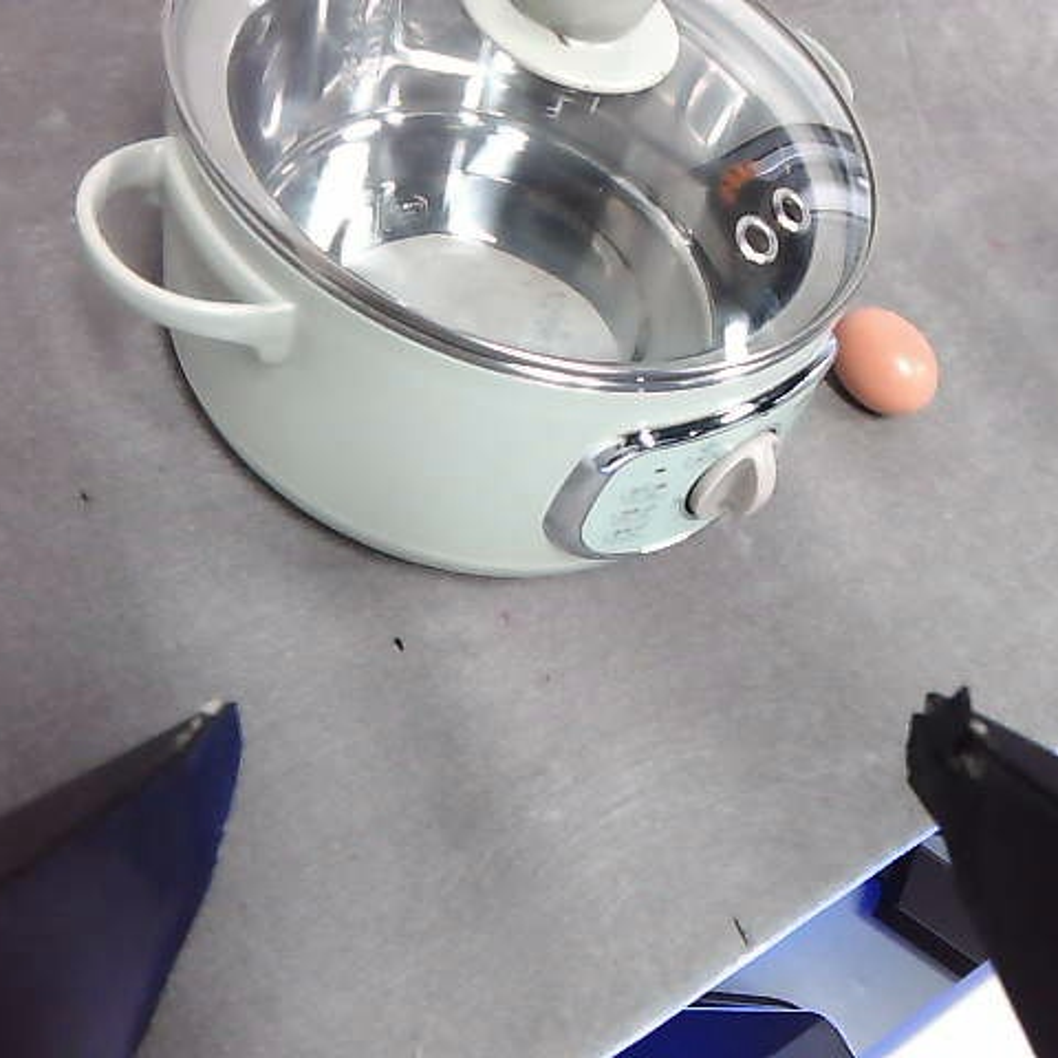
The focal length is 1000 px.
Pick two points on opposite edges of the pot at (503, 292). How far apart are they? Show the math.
Physical size ≈ 22.8 cm
Opposite edges: (111, 287), (854, 287)
Size in the image = 854 - 111 = 743 px
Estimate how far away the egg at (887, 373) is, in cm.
51.0
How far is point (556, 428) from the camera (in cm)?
29.4
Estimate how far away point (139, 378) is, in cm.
39.6
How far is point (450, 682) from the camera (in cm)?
36.9
